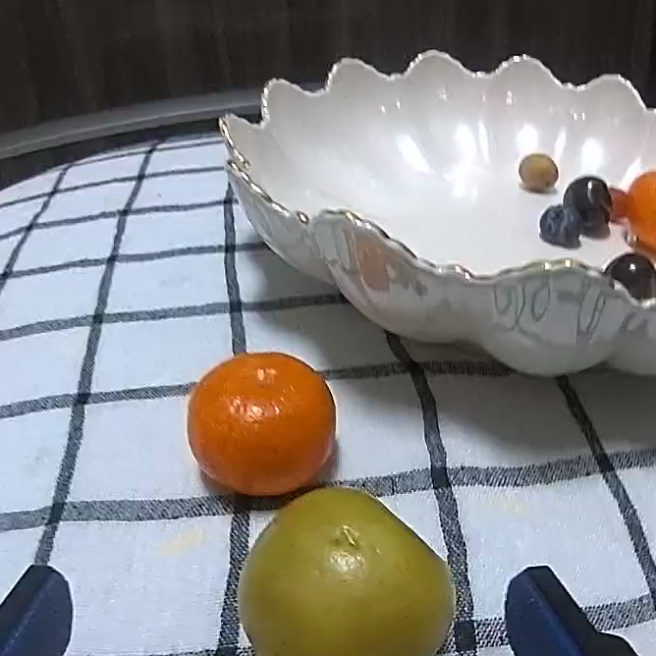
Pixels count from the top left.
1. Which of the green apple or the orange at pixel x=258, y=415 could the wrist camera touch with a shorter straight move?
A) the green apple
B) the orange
A
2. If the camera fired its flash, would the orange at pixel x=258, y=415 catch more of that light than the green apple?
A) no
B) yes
A
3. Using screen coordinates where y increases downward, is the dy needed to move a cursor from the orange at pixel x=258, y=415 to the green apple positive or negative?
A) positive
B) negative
A
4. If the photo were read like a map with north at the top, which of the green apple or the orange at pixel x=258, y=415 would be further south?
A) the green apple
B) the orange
A
